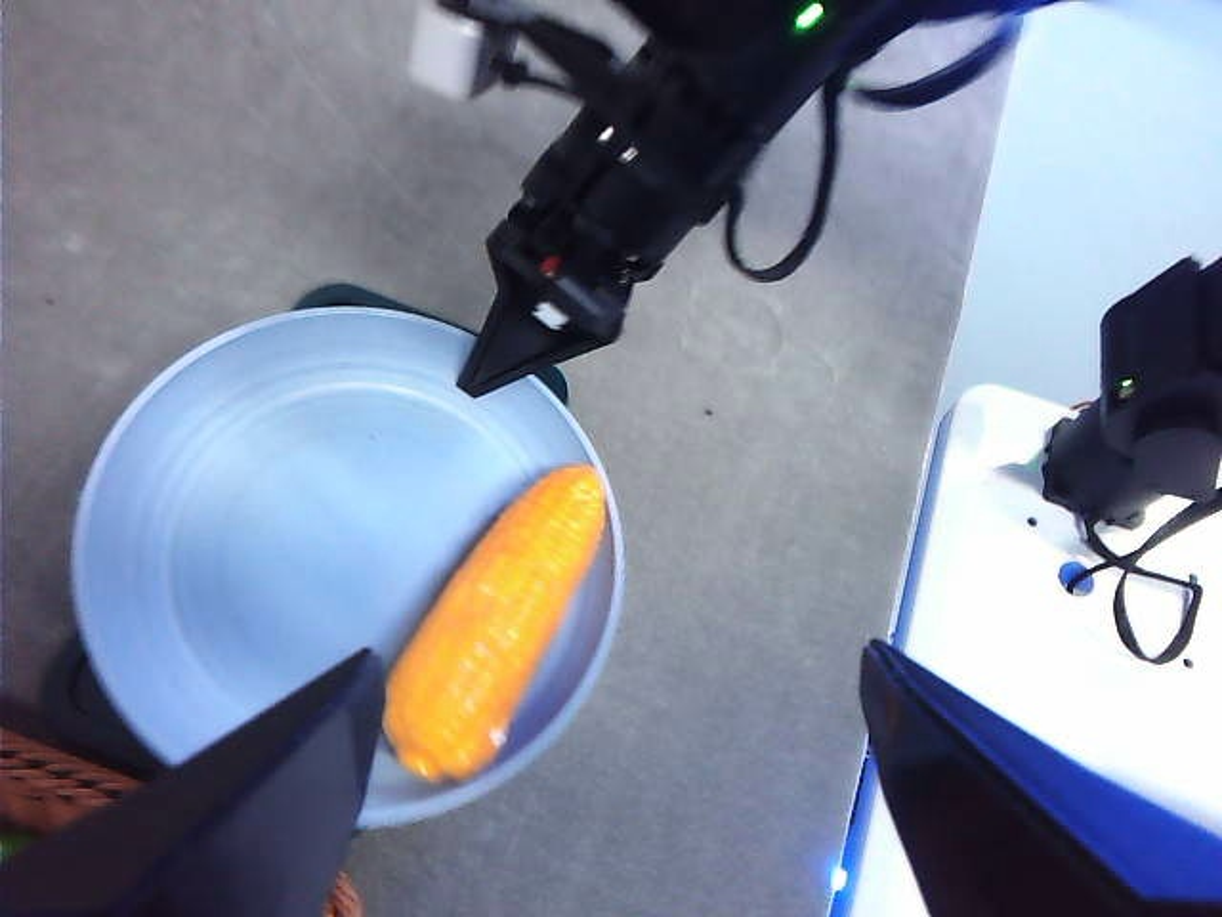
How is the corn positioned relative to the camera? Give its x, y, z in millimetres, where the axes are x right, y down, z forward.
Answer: (-63, 84, 333)
